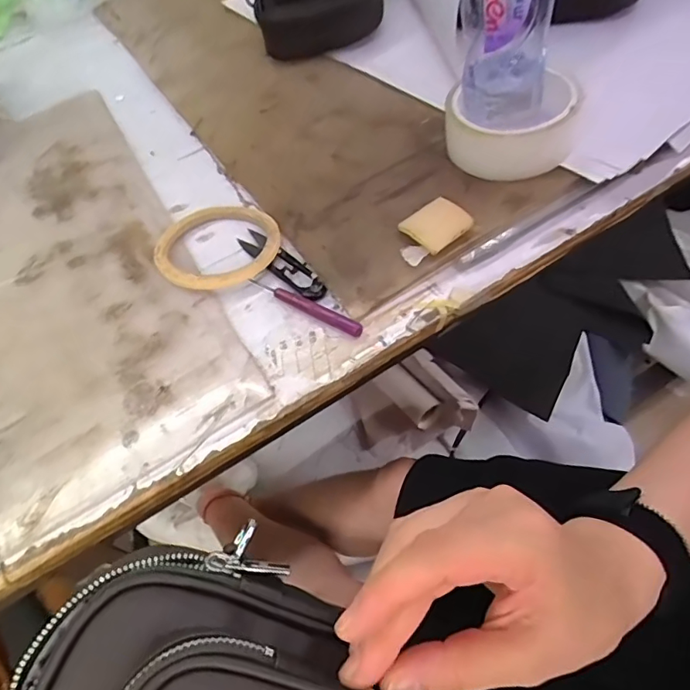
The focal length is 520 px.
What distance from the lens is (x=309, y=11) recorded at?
50.6cm

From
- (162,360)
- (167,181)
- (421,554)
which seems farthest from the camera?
(167,181)

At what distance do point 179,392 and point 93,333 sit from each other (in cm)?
9.7

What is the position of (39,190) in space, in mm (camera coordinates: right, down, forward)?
(-286, -145, 486)

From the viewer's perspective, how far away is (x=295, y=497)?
0.75 metres

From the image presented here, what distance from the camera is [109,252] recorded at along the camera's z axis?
41.9 cm

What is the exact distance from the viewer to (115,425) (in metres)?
0.32

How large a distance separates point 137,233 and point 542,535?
0.37m

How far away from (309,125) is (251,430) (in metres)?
0.29

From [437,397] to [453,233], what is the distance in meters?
0.47

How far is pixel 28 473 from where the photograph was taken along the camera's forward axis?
0.31m

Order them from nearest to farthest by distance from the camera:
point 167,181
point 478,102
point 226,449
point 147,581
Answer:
point 147,581 → point 226,449 → point 478,102 → point 167,181

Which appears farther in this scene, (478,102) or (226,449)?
(478,102)

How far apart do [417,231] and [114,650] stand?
0.28 meters

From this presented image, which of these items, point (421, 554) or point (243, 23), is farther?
point (243, 23)

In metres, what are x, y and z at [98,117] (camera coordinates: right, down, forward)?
(-0.267, -0.246, 0.561)

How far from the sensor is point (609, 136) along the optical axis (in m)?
0.56

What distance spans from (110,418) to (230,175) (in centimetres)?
24.6

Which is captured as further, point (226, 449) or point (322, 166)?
point (322, 166)

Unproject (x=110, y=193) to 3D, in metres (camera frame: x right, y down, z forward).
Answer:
(-0.210, -0.135, 0.463)

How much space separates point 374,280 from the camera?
35.3 cm

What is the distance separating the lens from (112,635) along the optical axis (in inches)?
8.34

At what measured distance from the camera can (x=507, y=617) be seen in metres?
0.21
